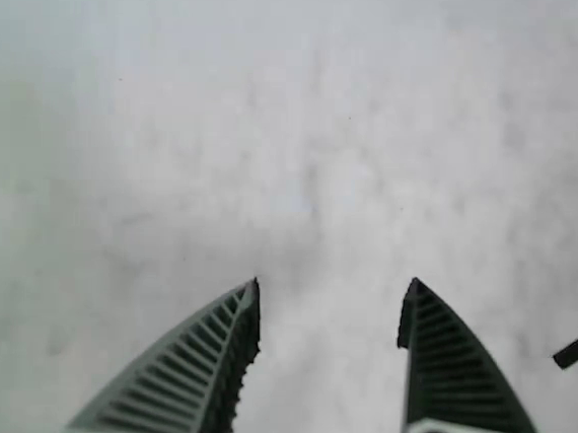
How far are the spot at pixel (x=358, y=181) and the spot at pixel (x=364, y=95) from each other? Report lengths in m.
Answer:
Roughly 0.027 metres.
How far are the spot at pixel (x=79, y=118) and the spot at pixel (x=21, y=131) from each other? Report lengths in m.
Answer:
Roughly 0.020 metres.
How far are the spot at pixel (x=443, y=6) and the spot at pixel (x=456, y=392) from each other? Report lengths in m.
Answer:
Roughly 0.115 metres.
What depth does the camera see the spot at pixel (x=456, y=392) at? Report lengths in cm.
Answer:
Roughly 9.0 centimetres.
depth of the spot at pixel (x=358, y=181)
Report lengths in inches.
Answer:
Roughly 5.8 inches.
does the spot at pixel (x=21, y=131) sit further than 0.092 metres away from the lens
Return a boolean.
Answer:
True
